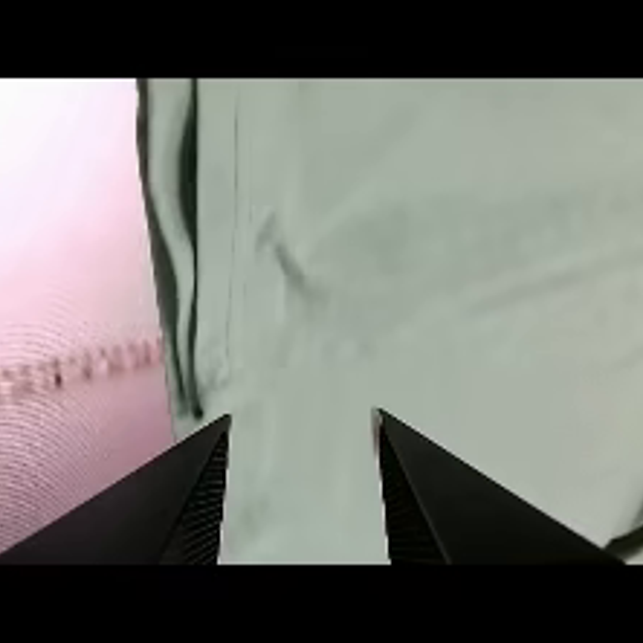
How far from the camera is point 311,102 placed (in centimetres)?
22.8

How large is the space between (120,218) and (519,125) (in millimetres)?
175

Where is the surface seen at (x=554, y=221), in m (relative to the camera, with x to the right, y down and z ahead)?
(0.110, -0.047, 0.332)

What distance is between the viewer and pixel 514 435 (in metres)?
0.386

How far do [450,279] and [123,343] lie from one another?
14.6 cm

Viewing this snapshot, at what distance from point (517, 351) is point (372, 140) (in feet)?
0.511

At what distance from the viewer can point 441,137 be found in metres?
0.270

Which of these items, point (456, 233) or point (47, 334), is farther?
point (456, 233)

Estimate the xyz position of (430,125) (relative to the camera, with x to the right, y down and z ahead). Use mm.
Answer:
(41, -74, 264)

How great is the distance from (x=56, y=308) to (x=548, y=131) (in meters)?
0.219

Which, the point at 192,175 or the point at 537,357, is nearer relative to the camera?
the point at 192,175

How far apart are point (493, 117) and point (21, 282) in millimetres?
191

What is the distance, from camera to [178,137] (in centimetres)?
19.9

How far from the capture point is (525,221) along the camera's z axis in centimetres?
31.9

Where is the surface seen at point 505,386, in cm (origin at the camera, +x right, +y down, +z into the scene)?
(9.5, 3.4, 36.2)

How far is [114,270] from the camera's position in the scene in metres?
0.212

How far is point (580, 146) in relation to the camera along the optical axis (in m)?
0.324

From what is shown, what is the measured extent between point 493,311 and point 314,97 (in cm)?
14.9

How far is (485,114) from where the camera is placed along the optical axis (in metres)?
0.279

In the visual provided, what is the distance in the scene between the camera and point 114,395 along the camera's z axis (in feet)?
0.746

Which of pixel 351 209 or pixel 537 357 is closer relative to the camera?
pixel 351 209
